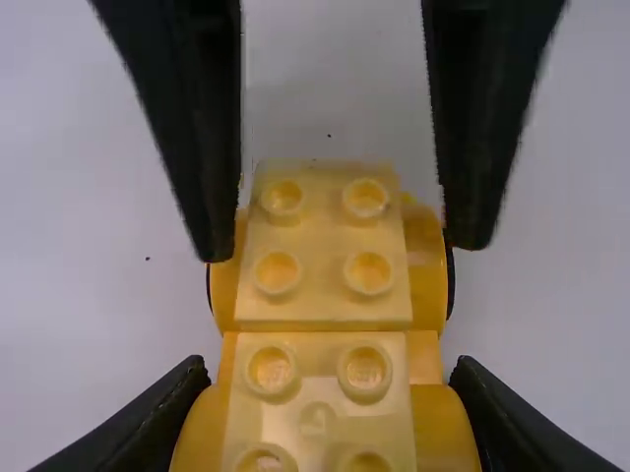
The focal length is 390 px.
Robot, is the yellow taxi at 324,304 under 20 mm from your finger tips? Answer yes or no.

No.

